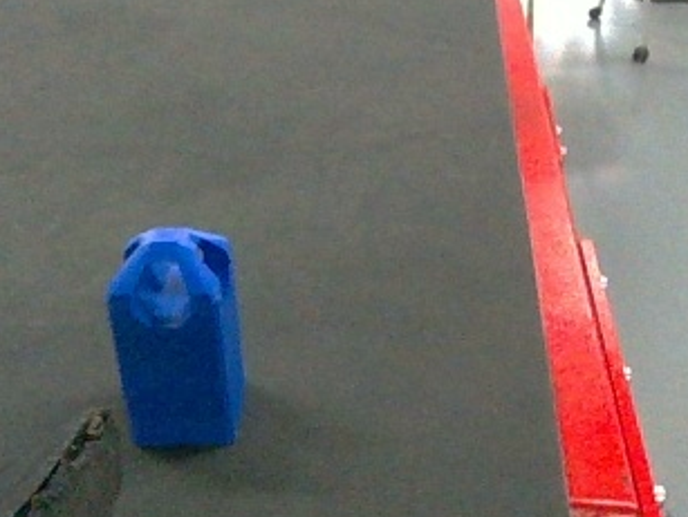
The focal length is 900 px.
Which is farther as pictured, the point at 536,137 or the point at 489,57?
the point at 489,57

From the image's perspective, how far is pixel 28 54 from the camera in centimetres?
87.7

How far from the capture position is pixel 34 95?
2.571 feet

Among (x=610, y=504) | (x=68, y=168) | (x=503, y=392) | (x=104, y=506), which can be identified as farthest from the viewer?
(x=68, y=168)

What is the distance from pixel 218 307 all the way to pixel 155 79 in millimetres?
501

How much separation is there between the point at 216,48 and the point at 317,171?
0.303 m

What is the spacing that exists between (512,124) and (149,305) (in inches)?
17.23

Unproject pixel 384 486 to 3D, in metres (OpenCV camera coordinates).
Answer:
(0.018, 0.097, 0.383)

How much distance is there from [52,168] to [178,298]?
12.97 inches

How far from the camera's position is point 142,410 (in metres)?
0.392

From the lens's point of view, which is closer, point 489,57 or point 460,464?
point 460,464

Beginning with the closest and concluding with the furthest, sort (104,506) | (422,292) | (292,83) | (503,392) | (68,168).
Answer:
1. (104,506)
2. (503,392)
3. (422,292)
4. (68,168)
5. (292,83)

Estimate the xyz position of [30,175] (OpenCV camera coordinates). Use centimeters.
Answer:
(-21.9, -5.9, 64.5)

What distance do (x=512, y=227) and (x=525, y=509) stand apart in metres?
0.243

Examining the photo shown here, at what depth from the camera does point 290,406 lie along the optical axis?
428 millimetres

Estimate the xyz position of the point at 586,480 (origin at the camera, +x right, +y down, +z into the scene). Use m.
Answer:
(0.106, 0.096, 0.386)

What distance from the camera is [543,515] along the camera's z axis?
36.7 cm

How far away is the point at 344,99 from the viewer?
30.48 inches

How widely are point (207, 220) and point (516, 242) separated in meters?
0.198

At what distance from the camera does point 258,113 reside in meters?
0.749

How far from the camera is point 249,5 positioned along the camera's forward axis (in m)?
1.015

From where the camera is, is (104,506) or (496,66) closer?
(104,506)

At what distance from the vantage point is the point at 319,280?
1.712 ft
